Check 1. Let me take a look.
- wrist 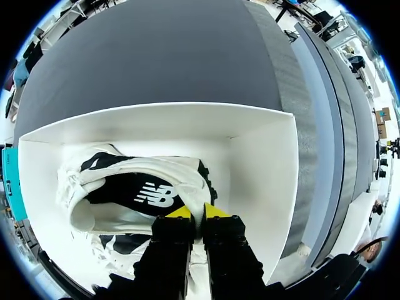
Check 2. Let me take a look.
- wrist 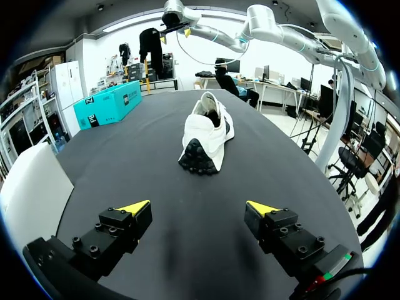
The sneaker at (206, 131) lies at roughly 22.4 cm from the camera.
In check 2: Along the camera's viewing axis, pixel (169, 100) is 77.7 cm out.
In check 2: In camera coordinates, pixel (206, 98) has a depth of 30.9 cm.
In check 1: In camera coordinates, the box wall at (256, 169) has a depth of 12.3 cm.
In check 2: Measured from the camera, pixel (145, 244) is 15.0 cm away.
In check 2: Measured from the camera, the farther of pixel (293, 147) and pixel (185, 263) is pixel (293, 147).
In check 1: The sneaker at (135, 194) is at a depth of 14.8 cm.
